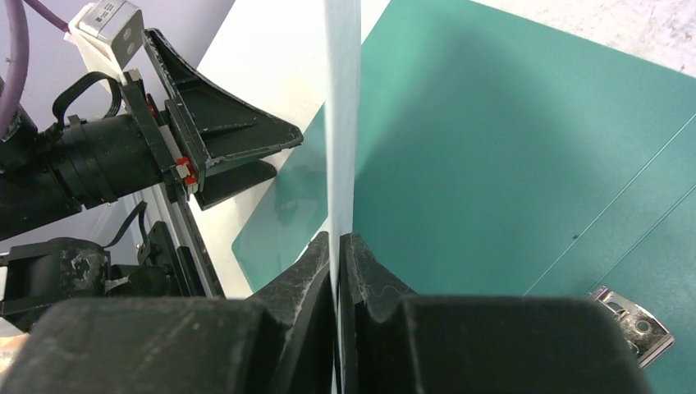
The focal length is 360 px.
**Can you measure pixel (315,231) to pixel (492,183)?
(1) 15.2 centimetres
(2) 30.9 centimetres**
(1)

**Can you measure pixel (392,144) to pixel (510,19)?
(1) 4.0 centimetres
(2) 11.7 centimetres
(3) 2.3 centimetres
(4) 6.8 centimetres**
(2)

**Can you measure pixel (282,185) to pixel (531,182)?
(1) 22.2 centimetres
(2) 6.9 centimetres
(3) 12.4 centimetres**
(1)

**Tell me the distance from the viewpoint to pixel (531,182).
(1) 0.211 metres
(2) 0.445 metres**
(1)

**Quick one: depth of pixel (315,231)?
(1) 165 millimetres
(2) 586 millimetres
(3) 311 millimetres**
(3)

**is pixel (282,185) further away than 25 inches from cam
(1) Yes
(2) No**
(2)

